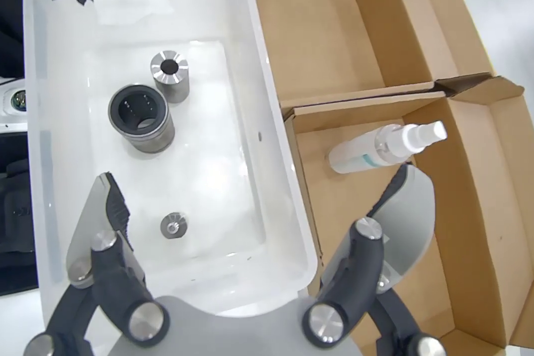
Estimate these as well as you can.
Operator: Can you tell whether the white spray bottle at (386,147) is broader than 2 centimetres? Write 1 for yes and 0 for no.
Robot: 1
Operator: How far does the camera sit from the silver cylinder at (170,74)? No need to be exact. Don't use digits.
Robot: twenty-four centimetres
